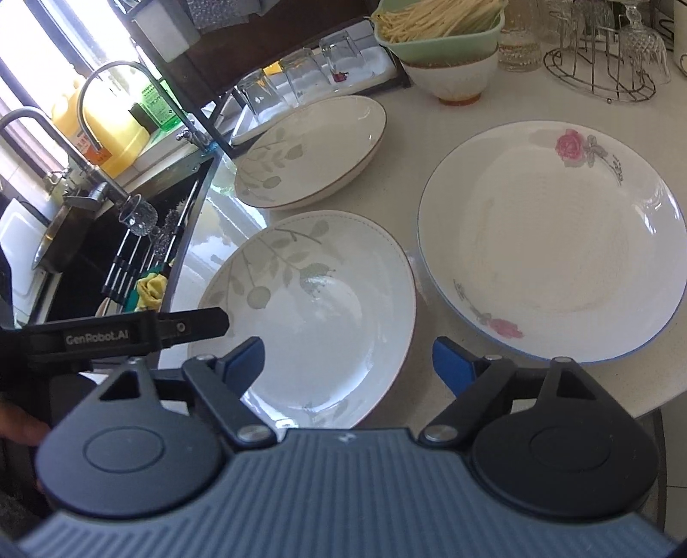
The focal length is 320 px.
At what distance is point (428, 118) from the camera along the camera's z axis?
1.073ft

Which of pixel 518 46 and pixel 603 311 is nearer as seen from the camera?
pixel 603 311

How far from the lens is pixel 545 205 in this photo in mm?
210

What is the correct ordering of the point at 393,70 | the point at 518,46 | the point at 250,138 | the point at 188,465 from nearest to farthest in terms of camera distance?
1. the point at 188,465
2. the point at 518,46
3. the point at 393,70
4. the point at 250,138

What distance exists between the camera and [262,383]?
0.732ft

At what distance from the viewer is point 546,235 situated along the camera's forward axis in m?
0.198

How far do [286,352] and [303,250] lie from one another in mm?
86

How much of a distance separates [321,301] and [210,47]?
421 millimetres

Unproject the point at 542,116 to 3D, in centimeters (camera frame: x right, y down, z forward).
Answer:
(20.6, -15.6, 26.7)

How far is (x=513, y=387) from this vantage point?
0.252 feet

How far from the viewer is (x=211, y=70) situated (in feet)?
1.324

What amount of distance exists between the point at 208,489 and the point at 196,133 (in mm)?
596

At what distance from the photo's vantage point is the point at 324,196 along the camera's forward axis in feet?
0.931

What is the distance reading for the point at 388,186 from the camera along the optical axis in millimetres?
293

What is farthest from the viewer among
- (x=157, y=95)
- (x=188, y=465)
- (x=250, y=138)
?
(x=157, y=95)

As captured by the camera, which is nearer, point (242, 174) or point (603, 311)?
point (603, 311)

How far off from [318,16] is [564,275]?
0.446 m

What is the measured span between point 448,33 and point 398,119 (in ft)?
0.411

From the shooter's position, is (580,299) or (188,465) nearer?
(188,465)

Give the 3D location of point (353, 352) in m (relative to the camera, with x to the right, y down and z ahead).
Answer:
(0.003, 0.060, 0.210)

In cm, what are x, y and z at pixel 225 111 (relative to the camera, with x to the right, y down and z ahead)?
(-24.5, -30.1, 54.6)

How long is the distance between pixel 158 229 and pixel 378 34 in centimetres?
54.6

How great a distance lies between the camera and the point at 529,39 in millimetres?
278
